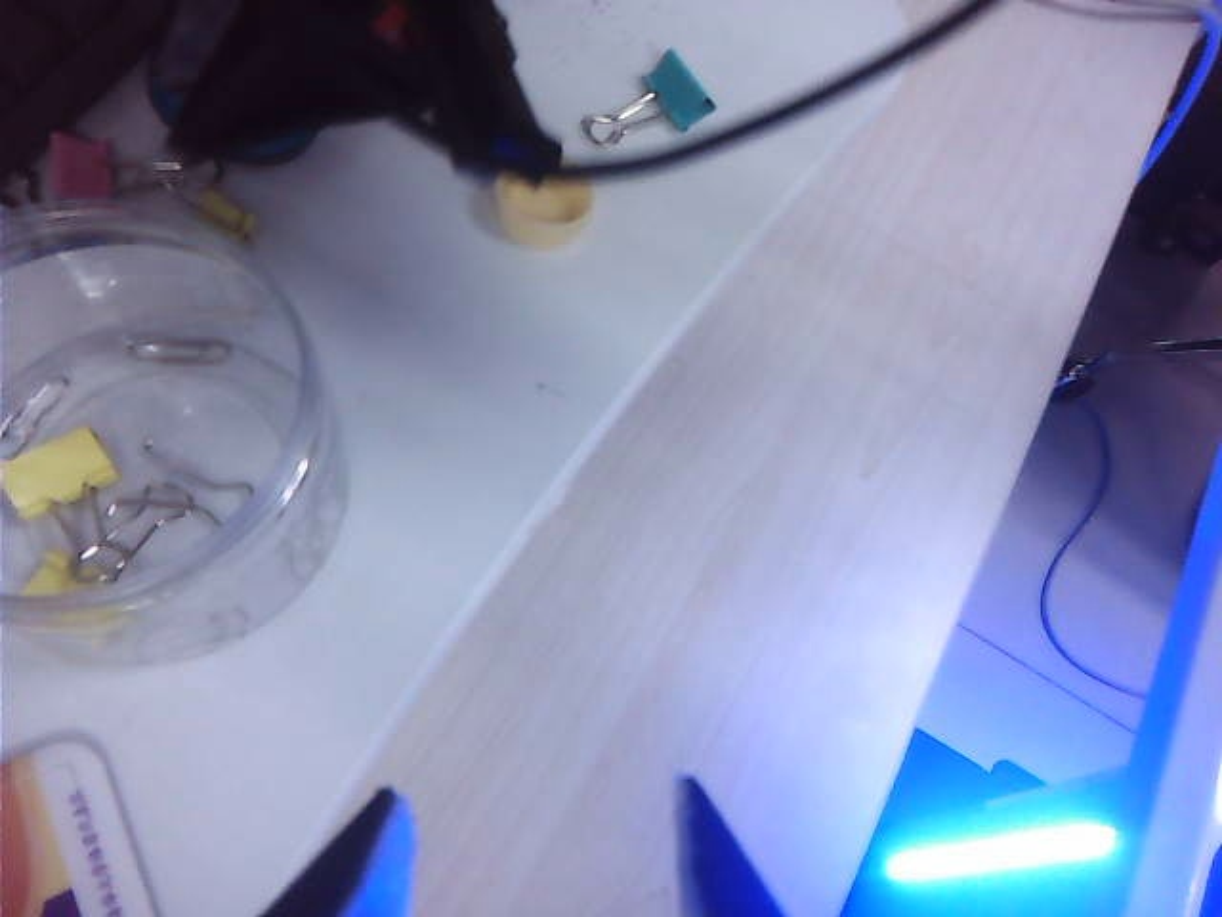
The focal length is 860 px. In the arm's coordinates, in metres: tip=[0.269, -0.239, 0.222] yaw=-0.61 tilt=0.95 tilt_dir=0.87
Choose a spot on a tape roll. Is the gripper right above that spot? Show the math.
Tape roll: pixel (539, 209)
Going straight down, the gripper lands at: (514, 845)
Error right in the picture ≈ -0.007 m (measured parallel to the ground, though from here the point appears right of the landing spot)
Error up in the picture ≈ 0.198 m
Picture right, in the arm's axes = (cos(yaw), sin(yaw)) = (cos(-0.61), sin(-0.61)) = (0.820, -0.573)
Picture up, in the arm's axes = (-sin(yaw), cos(yaw)) = (0.573, 0.820)
Move = error right · picture right + error up · picture up = -0.007 · (0.820, -0.573) + 0.198 · (0.573, 0.820) = (0.108, 0.166) m
Target = tip + move = (0.269, -0.239) + (0.108, 0.166) = (0.377, -0.073) m
Length of the move = √(0.108² + 0.166²) = 0.198 m
Lined up (within 0.02 m)? 0.198 ≥ 0.02, so no
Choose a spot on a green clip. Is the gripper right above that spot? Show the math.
Green clip: pixel (667, 98)
Going straight down, the gripper lands at: (514, 845)
Error right in the picture ≈ 0.038 m
Error up in the picture ≈ 0.253 m
Picture right, in the arm's axes = (cos(yaw), sin(yaw)) = (cos(-0.61), sin(-0.61)) = (0.820, -0.573)
Picture up, in the arm's axes = (-sin(yaw), cos(yaw)) = (0.573, 0.820)
Move = error right · picture right + error up · picture up = 0.038 · (0.820, -0.573) + 0.253 · (0.573, 0.820) = (0.176, 0.186) m
Target = tip + move = (0.269, -0.239) + (0.176, 0.186) = (0.445, -0.053) m
Length of the move = √(0.176² + 0.186²) = 0.256 m
Lined up (within 0.02 m)? 0.256 ≥ 0.02, so no
